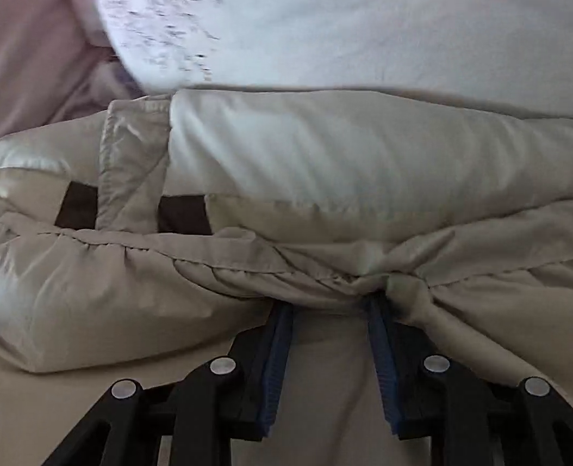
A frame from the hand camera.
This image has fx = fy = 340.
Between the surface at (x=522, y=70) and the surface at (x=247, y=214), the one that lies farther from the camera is the surface at (x=247, y=214).
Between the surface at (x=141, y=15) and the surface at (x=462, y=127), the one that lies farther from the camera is the surface at (x=141, y=15).
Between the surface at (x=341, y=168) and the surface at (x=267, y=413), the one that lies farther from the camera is the surface at (x=341, y=168).
